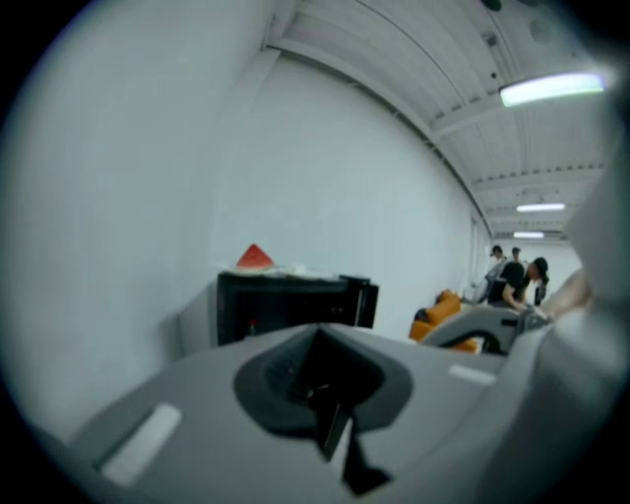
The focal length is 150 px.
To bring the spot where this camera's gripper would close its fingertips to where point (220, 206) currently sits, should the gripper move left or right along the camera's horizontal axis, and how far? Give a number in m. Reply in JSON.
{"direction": "left", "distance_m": 0.444}

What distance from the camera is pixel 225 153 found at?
0.587 meters

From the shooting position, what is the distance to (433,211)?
4.599ft

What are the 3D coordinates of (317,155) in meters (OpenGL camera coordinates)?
(0.012, 0.585, -0.802)

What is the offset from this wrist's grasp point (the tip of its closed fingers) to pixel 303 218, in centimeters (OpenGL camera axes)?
(-7.1, 23.3, -66.3)

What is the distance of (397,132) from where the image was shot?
46.13 inches

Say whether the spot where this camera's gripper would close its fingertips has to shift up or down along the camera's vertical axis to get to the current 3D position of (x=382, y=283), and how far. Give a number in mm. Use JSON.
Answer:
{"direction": "down", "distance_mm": 178}

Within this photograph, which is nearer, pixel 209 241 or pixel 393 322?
pixel 209 241

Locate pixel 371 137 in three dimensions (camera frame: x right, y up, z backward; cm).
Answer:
(46.2, 94.7, -100.3)

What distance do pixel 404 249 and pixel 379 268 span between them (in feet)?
1.116

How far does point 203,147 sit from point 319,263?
82.8cm

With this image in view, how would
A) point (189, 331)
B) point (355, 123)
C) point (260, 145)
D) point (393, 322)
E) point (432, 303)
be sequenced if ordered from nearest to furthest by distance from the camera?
point (189, 331) < point (260, 145) < point (355, 123) < point (393, 322) < point (432, 303)

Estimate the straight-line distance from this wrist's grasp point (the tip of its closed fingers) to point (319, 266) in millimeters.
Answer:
706

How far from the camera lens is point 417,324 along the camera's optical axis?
1229 mm

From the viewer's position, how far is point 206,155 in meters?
0.524

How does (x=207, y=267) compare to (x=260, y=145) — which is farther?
(x=260, y=145)

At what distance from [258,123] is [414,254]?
1546mm

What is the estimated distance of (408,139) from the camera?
125.0 centimetres

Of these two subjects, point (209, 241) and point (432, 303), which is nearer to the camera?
point (209, 241)

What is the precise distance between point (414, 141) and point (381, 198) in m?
1.170

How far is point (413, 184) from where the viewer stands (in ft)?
4.036

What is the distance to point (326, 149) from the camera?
0.827 metres

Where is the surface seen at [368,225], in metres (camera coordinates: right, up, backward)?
(0.359, 0.176, -0.964)

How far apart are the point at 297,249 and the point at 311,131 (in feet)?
2.458

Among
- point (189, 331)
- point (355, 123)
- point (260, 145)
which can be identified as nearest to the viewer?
point (189, 331)

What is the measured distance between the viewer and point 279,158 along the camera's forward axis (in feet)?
2.322

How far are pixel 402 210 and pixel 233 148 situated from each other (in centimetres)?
127.1
